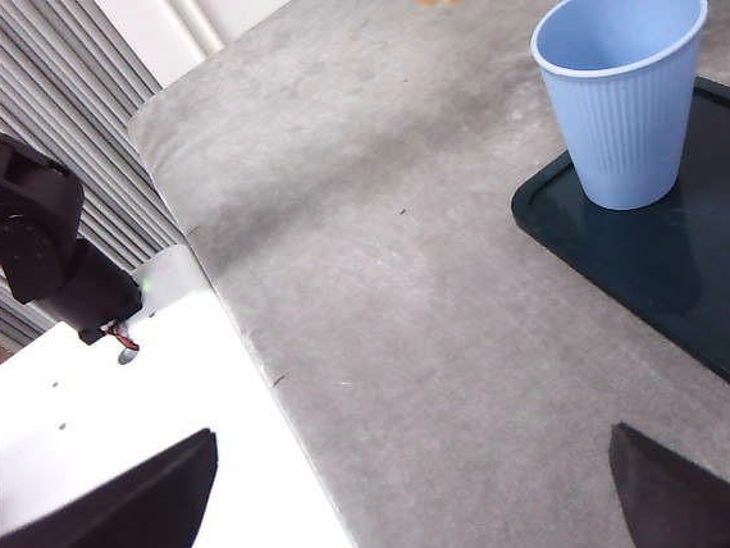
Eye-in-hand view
Q: Sweeping the white platform at (121, 447) away from the cup at (620, 101) means moving it which way in the image, left or right?
A: left
Q: If you pan a magnifier upward starting at the photo's bottom edge, which of the cup at (620, 101) or the white platform at (121, 447) does it pass over first?
A: the white platform
Q: If the photo is rotated 90 degrees clockwise, which ends up farther left: the cup at (620, 101) or the white platform at (121, 447)?
A: the white platform
Q: To drag the cup at (620, 101) away from the white platform at (121, 447), should I pull it leftward in the picture?
A: no
